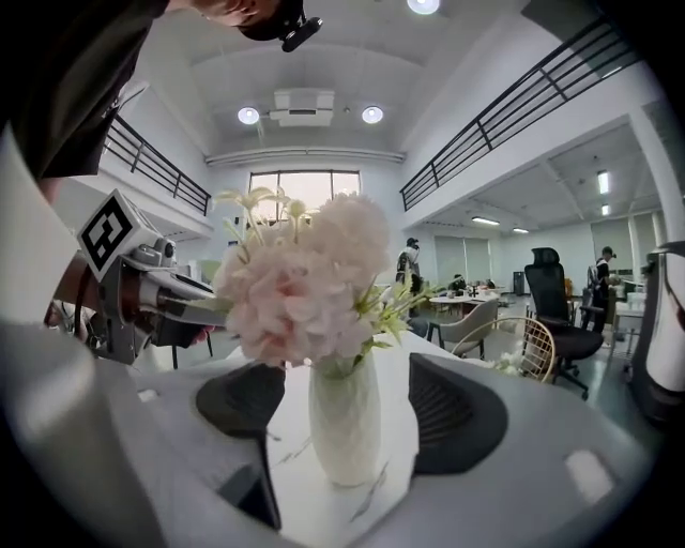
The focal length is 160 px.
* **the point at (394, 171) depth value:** 4.783 metres
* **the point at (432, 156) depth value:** 3.176 metres
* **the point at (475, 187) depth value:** 2.139 metres
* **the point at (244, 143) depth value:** 3.800 metres
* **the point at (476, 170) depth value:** 2.019 metres
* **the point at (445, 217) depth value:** 4.281 metres
